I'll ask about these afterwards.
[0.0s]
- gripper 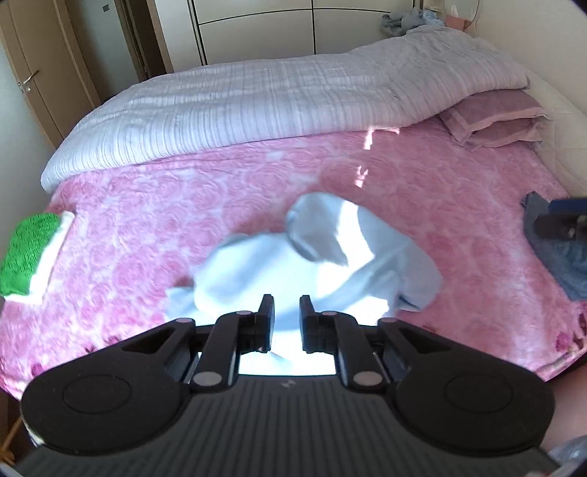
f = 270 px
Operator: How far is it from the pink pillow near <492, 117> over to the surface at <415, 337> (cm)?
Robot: 96.7 cm
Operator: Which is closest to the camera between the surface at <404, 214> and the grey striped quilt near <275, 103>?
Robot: the surface at <404, 214>
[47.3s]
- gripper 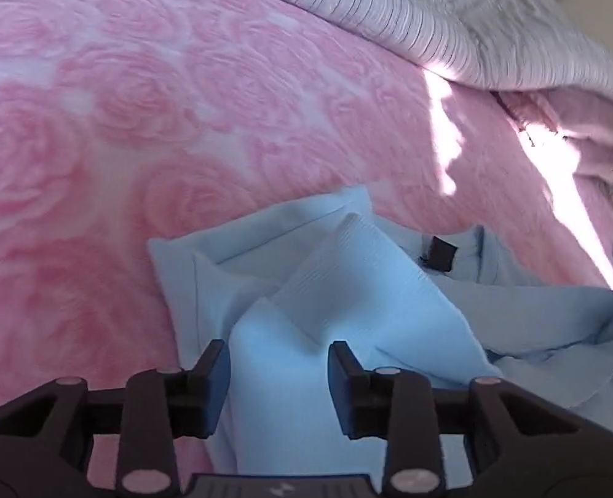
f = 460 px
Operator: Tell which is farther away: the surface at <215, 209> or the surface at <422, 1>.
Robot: the surface at <422, 1>
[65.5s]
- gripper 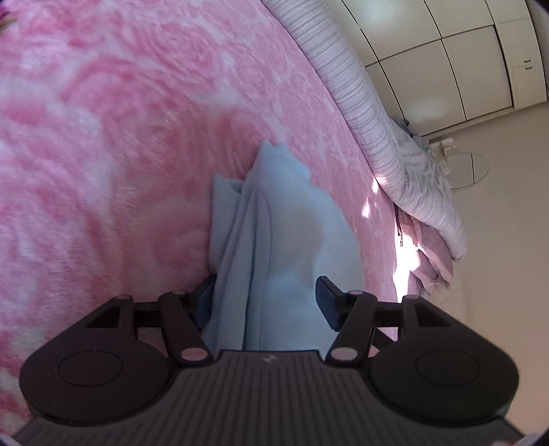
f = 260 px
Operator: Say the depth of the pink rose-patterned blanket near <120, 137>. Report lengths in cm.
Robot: 12.4 cm
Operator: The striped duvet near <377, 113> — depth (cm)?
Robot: 66.3 cm
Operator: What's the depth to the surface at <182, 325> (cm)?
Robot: 7.4 cm
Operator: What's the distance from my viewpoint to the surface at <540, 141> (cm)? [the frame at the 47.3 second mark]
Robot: 88.9 cm
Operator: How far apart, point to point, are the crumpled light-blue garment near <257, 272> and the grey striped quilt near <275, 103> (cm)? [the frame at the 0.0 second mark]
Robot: 58.5 cm
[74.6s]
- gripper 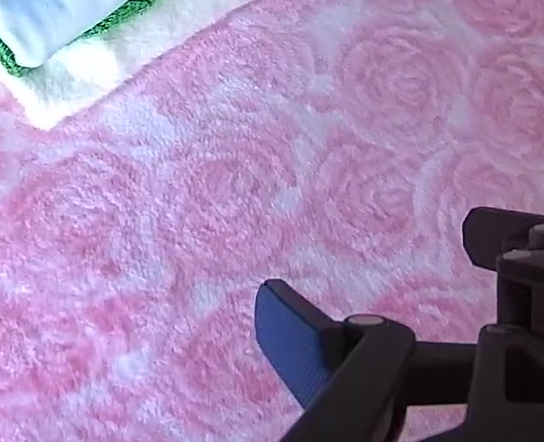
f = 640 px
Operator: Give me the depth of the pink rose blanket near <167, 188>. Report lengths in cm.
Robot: 43.9 cm
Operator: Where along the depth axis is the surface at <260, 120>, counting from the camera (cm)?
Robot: 48.2 cm
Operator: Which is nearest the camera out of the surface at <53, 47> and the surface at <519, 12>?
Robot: the surface at <53, 47>
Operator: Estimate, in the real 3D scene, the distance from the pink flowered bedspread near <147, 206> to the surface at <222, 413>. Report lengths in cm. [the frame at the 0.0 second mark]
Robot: 78.0 cm
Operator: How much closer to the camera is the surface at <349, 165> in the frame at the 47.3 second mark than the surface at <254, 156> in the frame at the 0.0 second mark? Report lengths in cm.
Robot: 36.8 cm
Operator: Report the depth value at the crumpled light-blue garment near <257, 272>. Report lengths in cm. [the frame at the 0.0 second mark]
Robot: 42.0 cm
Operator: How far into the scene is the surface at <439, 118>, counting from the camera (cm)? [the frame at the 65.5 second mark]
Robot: 183.1 cm
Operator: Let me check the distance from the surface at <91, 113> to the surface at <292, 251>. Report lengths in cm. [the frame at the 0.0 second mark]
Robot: 115.1 cm
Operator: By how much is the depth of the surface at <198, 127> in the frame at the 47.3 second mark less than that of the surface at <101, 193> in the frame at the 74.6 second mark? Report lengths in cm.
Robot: 9.4 cm
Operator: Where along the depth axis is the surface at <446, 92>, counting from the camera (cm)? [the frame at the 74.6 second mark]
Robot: 54.4 cm
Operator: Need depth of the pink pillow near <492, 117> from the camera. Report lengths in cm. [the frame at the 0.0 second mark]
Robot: 65.6 cm
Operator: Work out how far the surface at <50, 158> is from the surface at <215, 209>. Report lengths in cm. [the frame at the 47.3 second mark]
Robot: 10.7 cm
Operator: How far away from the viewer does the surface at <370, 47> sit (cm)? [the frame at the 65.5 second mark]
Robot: 153.7 cm
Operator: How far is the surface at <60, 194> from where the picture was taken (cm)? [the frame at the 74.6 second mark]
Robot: 41.3 cm
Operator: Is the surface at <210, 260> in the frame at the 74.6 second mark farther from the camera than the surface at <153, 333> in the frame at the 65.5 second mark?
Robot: yes
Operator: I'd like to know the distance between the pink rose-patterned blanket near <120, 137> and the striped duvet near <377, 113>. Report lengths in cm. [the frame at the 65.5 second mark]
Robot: 72.8 cm
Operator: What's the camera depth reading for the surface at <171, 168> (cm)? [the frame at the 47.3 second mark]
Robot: 28.4 cm
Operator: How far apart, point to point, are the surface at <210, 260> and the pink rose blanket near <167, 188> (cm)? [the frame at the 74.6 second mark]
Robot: 5.9 cm
